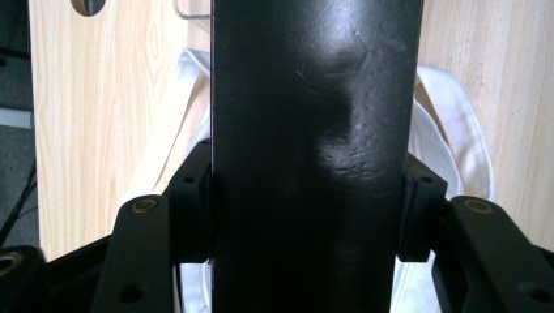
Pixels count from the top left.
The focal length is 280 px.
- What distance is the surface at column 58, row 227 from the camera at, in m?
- Maybe 0.36 meters.
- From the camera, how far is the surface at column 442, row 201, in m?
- It's roughly 0.08 meters from the lens.
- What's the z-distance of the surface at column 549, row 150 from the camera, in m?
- Depth: 0.23 meters.
